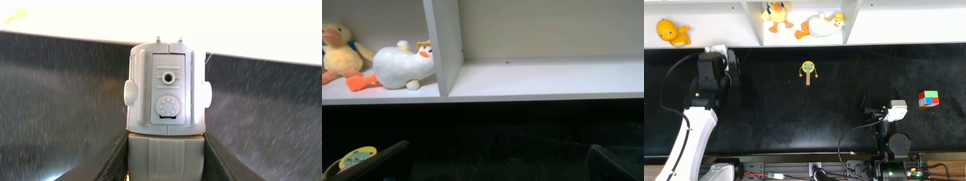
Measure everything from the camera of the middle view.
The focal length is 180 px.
Query: Figure out if the end effector must move up or down in its own image frame to point at the rattle drum at (349, 158).
Result: Aiming the end effector at the rattle drum at (349, 158) requires, in the camera image, a move down.
Query: Tell me which way, left or right, the TCP should go for the white duck at (405, 65).
Result: The white duck at (405, 65) lies to the gripper's left.
Query: Should the jaws be shifted right to match up with the rattle drum at (349, 158)? Return a boolean.
Result: false
Query: Estimate the camera's range to the rattle drum at (349, 158). (Unit: centimeters) Roughly is fine.
Result: The depth of the rattle drum at (349, 158) is 30 cm.
Query: Is the white duck at (405, 65) beyond where the jaws end up after a 10 cm advance along their pointing direction? Return a boolean.
Result: true
